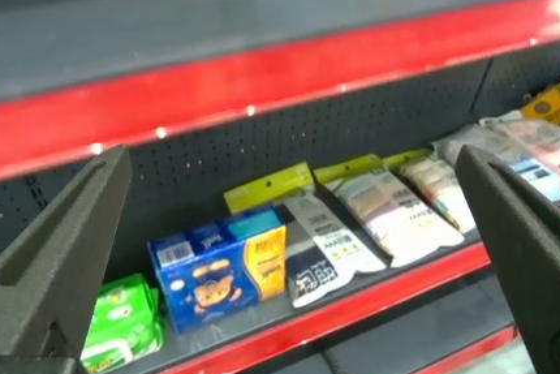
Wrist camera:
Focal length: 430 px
1. If the image were rotated 180 degrees in its own plane, which side of the cartoon-printed pack at pixel (219, 261) would the shelved pack at pixel (326, 253) be on, left or right?
Left.
2. Would nudging the shelved pack at pixel (326, 253) leftward in the camera's view give it more room from the cartoon-printed pack at pixel (219, 261)?
No.
